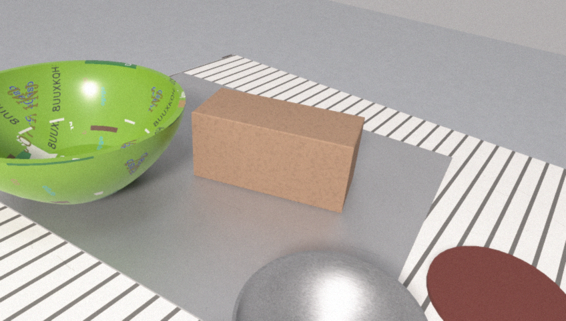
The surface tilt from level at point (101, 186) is 54 degrees.
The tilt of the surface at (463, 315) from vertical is 90 degrees.
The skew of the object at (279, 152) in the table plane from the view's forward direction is 75 degrees.
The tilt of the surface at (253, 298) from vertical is 25 degrees.
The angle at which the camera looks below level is 32 degrees.
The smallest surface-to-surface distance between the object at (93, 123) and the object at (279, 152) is 0.6 centimeters.
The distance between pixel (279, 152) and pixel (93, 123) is 18.3 centimeters.
